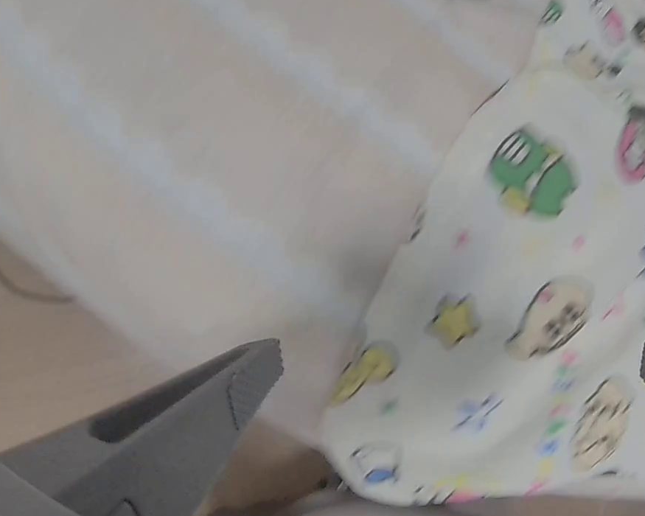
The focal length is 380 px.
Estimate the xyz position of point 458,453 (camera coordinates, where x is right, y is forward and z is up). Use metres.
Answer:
(0.059, 0.176, -0.099)

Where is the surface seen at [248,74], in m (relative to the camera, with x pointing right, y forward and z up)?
(-0.039, 0.170, 0.082)

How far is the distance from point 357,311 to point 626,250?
165 millimetres

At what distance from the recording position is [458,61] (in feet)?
0.600

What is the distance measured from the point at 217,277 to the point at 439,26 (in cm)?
17.5

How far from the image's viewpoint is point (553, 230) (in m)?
0.180

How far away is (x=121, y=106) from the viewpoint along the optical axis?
0.538 ft

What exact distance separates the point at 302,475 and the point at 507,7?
287mm

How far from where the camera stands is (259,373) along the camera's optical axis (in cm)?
10.6

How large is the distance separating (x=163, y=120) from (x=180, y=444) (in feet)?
0.455

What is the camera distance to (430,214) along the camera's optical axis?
0.176 metres

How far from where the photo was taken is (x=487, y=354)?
0.176 meters

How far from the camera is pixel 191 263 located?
16.8cm

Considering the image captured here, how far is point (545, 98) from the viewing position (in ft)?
0.603

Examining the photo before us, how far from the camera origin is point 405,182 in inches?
6.91

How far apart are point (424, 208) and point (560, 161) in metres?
0.090

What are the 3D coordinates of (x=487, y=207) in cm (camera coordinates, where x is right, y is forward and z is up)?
(8.1, 17.8, 2.4)

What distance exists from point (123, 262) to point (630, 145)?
0.295 metres
